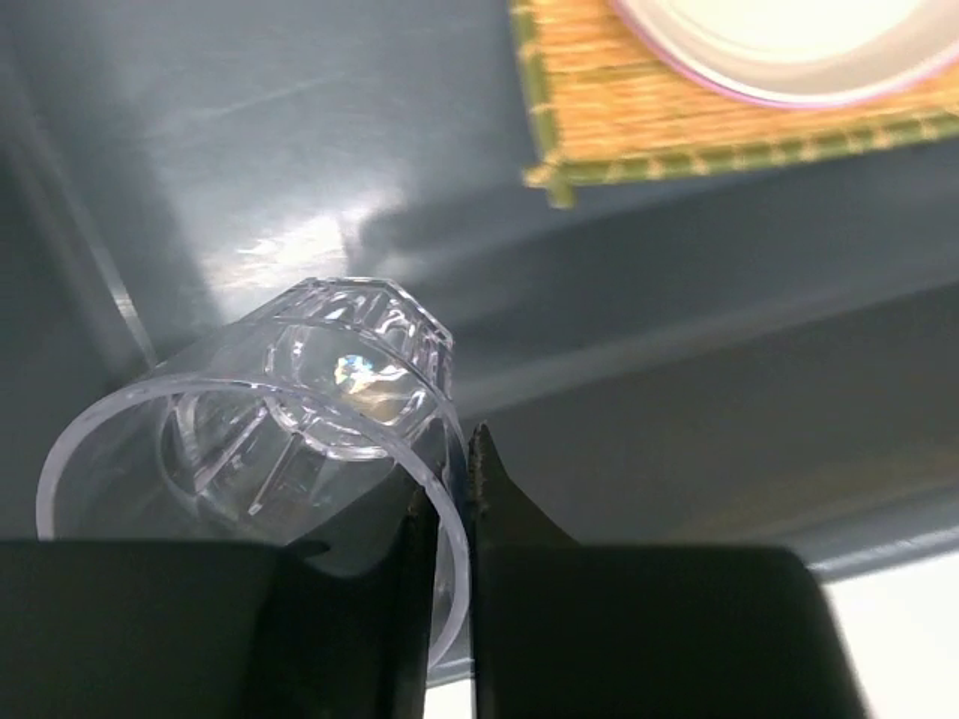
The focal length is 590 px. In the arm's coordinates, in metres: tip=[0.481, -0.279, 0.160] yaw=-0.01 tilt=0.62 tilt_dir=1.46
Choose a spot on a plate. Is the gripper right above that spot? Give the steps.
Plate: pixel (784, 53)
Where the gripper would land: (449, 326)
Gap right in the picture ≈ 0.131 m
Gap up in the picture ≈ 0.113 m
Picture right, in the arm's axes = (cos(yaw), sin(yaw)) = (cos(-0.01), sin(-0.01)) = (1.000, -0.010)
Picture up, in the arm's axes = (-sin(yaw), cos(yaw)) = (0.010, 1.000)
Move = gap right × picture right + gap up × picture up = 0.131 × (1.000, -0.010) + 0.113 × (0.010, 1.000) = (0.132, 0.112) m
New position = tip + move = (0.481, -0.279) + (0.132, 0.112) = (0.613, -0.167) m
Distance to move = √(0.132² + 0.112²) = 0.173 m
Lined up (within 0.02 m)? 0.173 ≥ 0.02, so no
